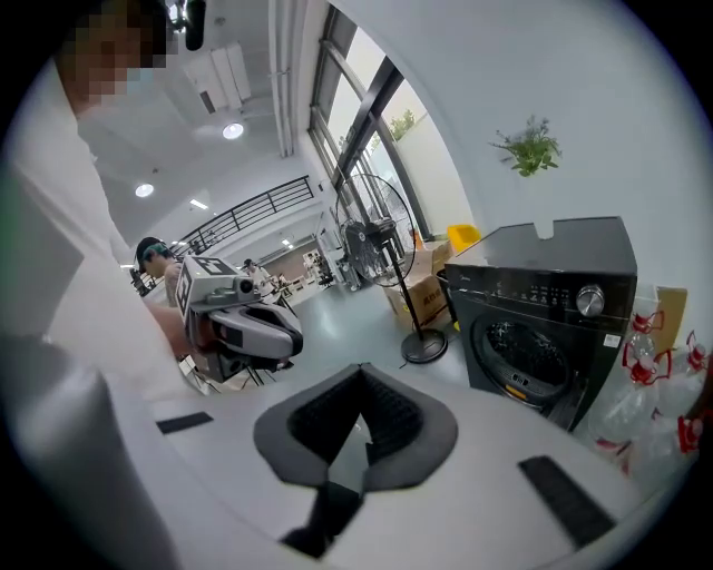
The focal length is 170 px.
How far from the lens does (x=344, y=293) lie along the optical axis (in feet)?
12.268

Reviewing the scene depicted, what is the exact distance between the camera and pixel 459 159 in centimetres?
90.6

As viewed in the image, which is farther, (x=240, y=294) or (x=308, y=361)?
(x=308, y=361)

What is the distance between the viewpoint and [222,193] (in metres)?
3.495

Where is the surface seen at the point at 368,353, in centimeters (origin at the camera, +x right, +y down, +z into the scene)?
(8.5, 70.7, 159.0)

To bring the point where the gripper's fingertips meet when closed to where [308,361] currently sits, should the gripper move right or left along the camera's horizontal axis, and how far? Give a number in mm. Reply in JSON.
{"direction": "left", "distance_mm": 609}

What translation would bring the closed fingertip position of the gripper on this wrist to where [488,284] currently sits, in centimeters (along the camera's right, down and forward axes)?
(39.5, -4.7, 32.7)

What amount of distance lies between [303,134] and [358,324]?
4.910m

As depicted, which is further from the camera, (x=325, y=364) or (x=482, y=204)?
(x=325, y=364)

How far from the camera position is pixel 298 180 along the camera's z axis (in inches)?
159.86

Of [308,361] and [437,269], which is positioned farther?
[308,361]

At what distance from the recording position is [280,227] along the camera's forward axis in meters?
4.253

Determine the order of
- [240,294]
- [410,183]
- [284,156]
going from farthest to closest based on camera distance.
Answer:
[284,156], [410,183], [240,294]

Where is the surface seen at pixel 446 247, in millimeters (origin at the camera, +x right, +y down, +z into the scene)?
(848, -341, 1523)

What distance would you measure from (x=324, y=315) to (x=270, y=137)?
5.091 meters

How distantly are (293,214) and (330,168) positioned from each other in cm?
158.9

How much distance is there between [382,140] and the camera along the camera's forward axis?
5.684 feet

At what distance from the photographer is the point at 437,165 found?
135.2cm

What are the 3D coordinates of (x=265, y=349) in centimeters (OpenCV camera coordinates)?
(-8.6, 6.1, 13.6)

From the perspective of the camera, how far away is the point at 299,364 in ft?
6.039

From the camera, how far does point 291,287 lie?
15.884ft

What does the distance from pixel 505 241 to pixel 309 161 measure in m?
4.815

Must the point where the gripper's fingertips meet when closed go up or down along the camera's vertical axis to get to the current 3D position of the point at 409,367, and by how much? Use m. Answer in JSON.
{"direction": "down", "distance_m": 0.629}

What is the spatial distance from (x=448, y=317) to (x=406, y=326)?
17.70 inches

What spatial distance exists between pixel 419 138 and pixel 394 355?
7.024 feet

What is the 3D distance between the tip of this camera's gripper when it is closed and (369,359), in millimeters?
1557

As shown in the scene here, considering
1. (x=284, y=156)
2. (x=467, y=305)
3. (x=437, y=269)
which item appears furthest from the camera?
(x=284, y=156)
